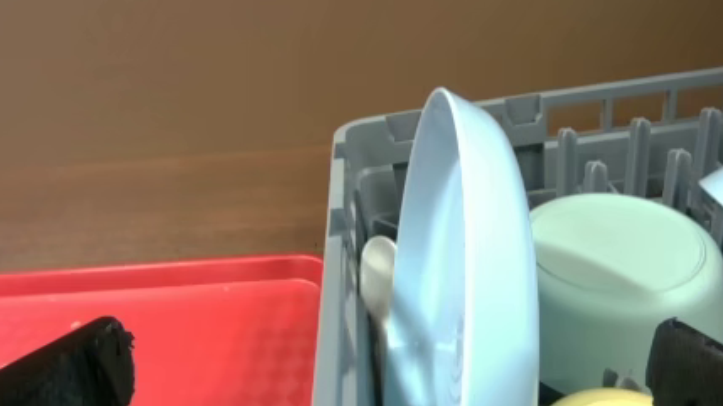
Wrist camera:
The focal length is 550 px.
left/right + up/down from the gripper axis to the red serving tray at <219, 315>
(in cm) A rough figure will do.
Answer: 12 left; 21 down
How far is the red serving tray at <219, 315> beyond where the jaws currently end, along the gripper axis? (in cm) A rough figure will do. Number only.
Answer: 24
